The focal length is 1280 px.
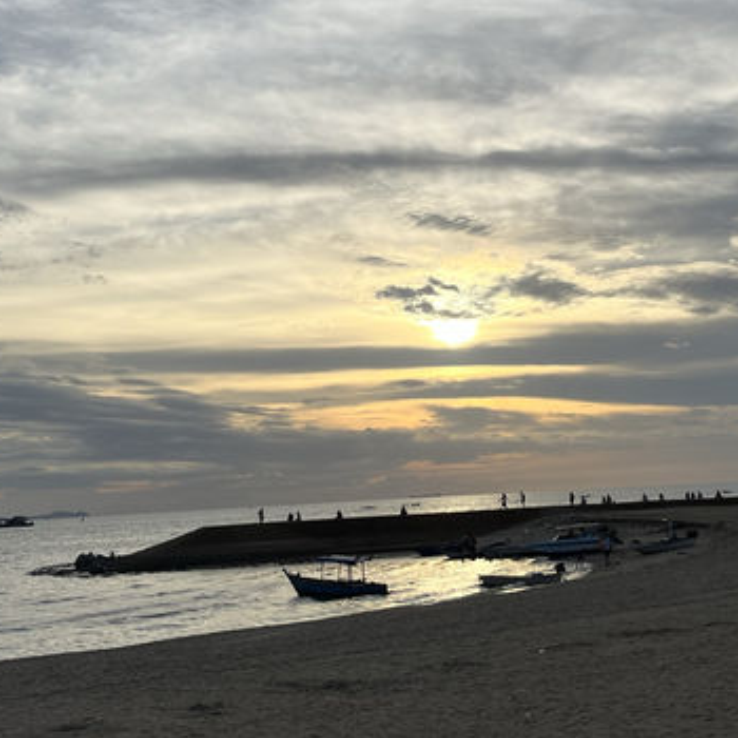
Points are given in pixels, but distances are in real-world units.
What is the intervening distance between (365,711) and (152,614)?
154 ft

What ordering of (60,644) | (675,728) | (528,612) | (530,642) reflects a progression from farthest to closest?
(60,644), (528,612), (530,642), (675,728)

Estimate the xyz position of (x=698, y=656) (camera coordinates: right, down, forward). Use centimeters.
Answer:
(637, 556, 2622)

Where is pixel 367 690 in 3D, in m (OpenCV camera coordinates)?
(-0.06, 6.08, 25.04)

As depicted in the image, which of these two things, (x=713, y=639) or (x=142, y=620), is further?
(x=142, y=620)

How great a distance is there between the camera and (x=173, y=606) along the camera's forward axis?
73.2 metres

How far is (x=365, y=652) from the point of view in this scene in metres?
32.6

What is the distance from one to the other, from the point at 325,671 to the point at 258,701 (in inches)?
165

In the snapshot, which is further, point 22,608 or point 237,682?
point 22,608

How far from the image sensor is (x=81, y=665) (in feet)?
118

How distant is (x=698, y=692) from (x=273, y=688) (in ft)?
28.4

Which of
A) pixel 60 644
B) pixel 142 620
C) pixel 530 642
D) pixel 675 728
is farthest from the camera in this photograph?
pixel 142 620

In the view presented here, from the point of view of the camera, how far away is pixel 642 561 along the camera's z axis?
245ft

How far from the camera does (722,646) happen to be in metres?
27.6

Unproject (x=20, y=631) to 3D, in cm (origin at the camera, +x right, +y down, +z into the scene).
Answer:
(-1683, 1264, 6164)

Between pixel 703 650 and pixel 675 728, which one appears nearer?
pixel 675 728

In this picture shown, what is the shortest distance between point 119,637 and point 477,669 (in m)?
31.4

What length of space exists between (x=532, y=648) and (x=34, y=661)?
1623 cm

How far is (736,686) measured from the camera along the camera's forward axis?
22.3 m

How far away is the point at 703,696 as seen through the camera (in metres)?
21.4

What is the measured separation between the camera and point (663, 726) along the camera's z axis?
62.7 feet

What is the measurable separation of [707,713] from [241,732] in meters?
7.18

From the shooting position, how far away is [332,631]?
41495 mm
